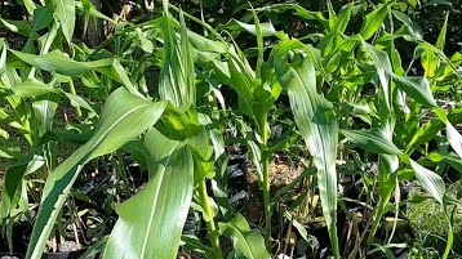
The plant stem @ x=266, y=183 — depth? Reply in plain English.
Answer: From the lens, the plant stem @ x=266, y=183 is about 7.9 ft away.
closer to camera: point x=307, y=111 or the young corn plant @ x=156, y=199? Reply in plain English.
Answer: Of point x=307, y=111 and the young corn plant @ x=156, y=199, the shallower in depth is the young corn plant @ x=156, y=199.
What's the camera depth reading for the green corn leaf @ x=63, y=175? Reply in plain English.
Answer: The green corn leaf @ x=63, y=175 appears at a camera distance of 5.3 ft.
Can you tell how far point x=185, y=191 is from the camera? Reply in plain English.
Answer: The distance from the camera to point x=185, y=191 is 5.3 ft.
